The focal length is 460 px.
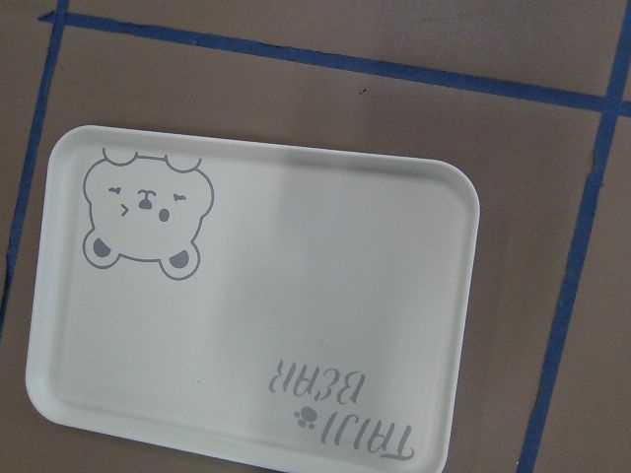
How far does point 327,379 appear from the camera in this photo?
1.034ft

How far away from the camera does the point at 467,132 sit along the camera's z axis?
0.303 meters

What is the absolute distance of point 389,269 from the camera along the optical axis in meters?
0.309

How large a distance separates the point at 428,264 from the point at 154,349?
20.6 centimetres

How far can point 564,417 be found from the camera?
294 millimetres

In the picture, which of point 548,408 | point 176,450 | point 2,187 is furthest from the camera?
point 2,187

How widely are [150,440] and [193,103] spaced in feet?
0.806

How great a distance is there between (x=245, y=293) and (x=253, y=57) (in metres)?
0.168

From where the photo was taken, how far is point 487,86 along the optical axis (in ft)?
0.987

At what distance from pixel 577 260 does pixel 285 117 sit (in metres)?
0.216

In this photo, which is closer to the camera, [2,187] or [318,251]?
[318,251]

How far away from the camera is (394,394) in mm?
308

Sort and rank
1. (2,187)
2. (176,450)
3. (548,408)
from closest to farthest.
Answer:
(548,408) → (176,450) → (2,187)

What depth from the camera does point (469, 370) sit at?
302mm

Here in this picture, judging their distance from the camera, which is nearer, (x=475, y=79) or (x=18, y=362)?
(x=475, y=79)

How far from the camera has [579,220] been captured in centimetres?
29.2

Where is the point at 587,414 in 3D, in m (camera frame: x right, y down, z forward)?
(0.174, 0.115, 0.292)

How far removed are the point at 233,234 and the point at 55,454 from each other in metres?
0.220

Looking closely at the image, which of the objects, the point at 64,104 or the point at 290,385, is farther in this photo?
the point at 64,104

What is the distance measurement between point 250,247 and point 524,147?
196 millimetres

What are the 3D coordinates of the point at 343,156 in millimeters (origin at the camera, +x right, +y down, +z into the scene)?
(18, -54, 310)

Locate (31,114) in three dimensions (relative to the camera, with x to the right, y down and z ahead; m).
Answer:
(-0.220, -0.093, 0.351)

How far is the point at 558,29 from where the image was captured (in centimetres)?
29.5
